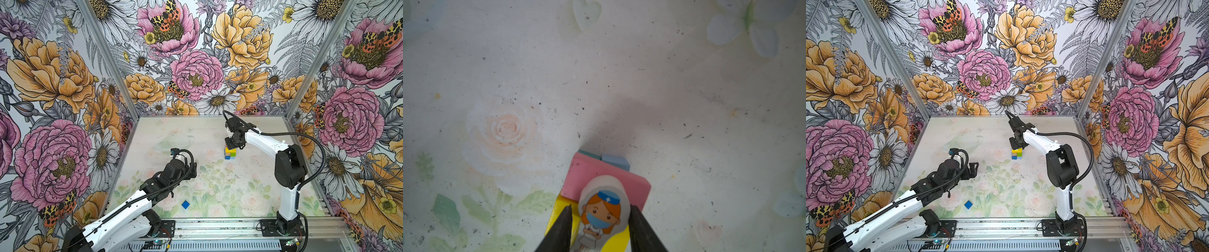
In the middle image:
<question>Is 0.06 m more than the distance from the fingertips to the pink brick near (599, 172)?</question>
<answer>Yes</answer>
